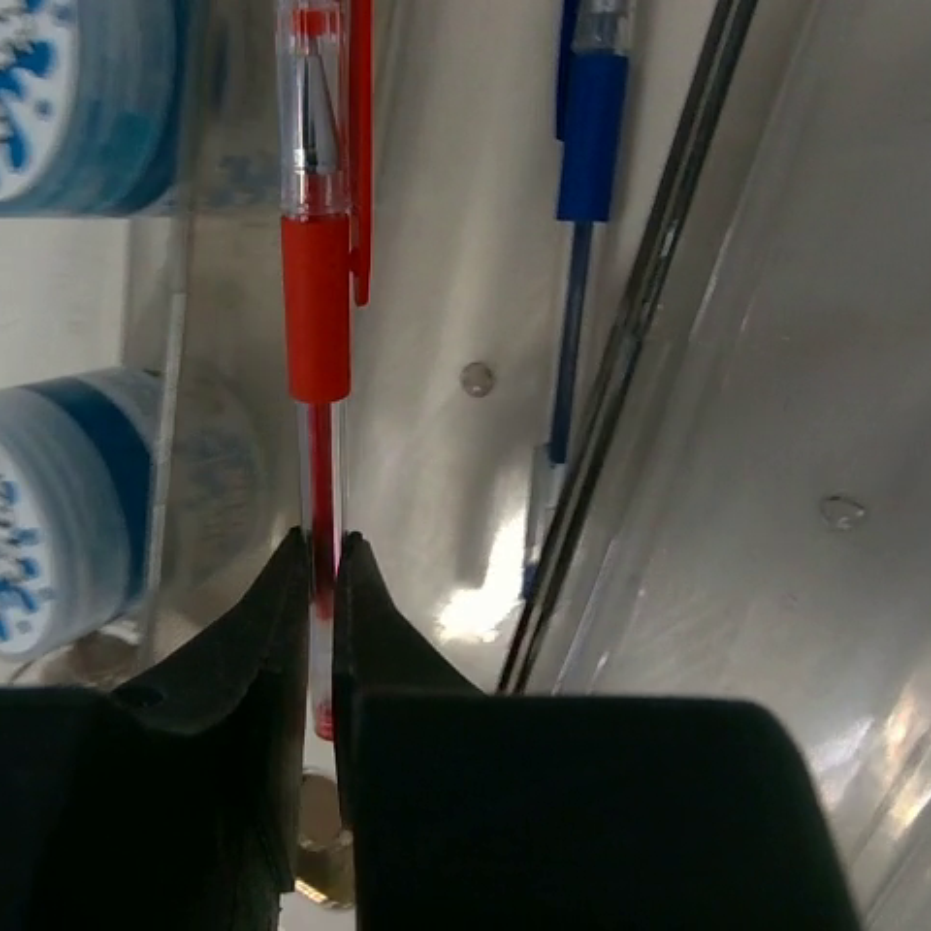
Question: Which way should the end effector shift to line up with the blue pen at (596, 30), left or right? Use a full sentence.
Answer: To line up with the blue pen at (596, 30), the gripper must shift right.

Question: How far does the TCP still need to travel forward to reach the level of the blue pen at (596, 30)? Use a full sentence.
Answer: To be level with the blue pen at (596, 30), the gripper must still advance 6.7 cm.

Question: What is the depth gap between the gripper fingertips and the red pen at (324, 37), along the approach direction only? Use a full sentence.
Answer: The forward distance from the fingertips along the gripper's pointing direction to the red pen at (324, 37) is 3.1 cm.

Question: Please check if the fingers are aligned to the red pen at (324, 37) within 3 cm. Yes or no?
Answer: No.

